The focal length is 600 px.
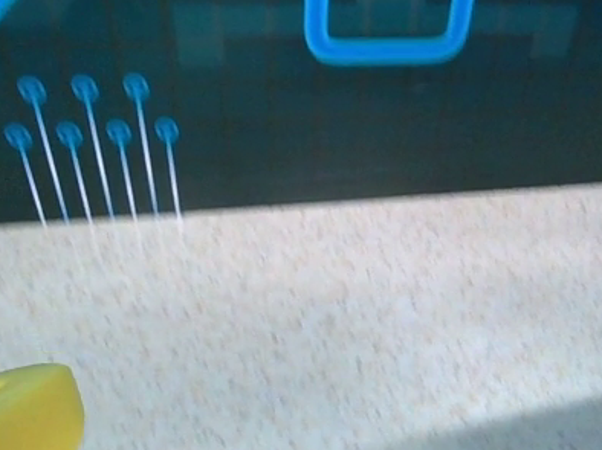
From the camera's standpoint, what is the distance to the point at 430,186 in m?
0.56

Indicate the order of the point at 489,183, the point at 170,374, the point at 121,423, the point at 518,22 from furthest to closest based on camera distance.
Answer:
the point at 489,183 → the point at 518,22 → the point at 170,374 → the point at 121,423

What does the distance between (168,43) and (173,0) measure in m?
0.03

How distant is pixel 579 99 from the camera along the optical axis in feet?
1.69

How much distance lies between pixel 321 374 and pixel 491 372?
0.12m

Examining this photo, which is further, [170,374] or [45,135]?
[45,135]

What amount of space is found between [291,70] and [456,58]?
0.451 feet

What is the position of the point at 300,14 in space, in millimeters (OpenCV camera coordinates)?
(-1, -159, 440)

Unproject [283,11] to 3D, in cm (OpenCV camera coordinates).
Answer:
(-1.3, -15.9, 43.7)

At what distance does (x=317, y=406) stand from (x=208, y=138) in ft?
0.76

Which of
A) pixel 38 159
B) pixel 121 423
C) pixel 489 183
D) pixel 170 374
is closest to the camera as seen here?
pixel 121 423

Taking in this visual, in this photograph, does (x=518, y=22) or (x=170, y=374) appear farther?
(x=518, y=22)

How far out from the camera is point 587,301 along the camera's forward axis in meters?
0.46

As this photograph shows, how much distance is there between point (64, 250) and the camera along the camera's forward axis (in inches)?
19.85

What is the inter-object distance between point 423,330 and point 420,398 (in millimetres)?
59

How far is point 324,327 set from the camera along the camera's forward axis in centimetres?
44.3

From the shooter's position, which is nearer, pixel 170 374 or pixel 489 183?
pixel 170 374

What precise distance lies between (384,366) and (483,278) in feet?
0.41

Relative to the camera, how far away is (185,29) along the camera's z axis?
0.44 metres

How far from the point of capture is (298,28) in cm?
44.7

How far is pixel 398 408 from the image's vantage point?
392 millimetres

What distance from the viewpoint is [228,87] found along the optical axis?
47.1 cm

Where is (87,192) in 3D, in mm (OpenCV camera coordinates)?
(-177, -28, 518)
